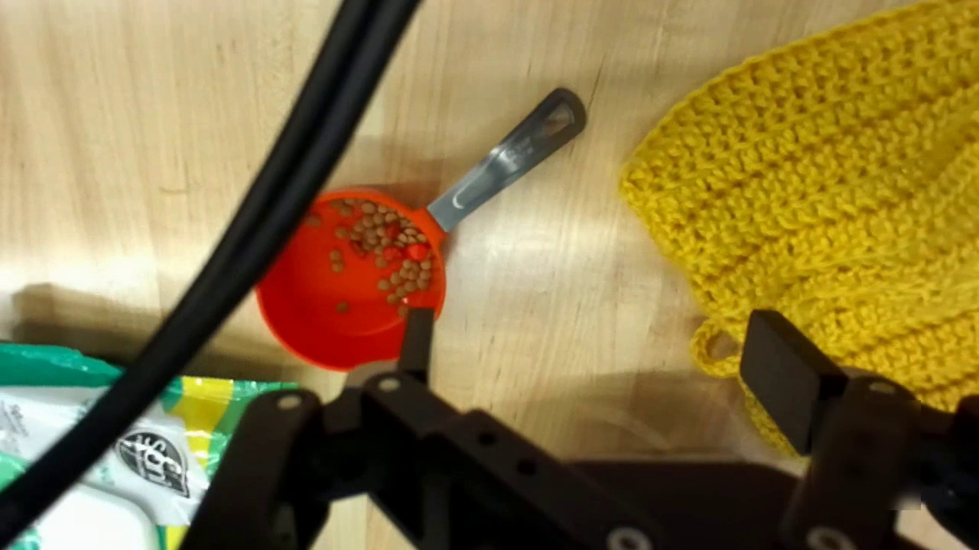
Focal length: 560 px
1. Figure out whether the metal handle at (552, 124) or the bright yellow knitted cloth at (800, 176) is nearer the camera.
The bright yellow knitted cloth.
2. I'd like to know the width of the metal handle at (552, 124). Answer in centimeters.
Approximately 1.6 centimeters.
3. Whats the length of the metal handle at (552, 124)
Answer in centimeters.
Approximately 7.6 centimeters.
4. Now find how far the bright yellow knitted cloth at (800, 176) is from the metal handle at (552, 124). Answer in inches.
Approximately 3.7 inches.
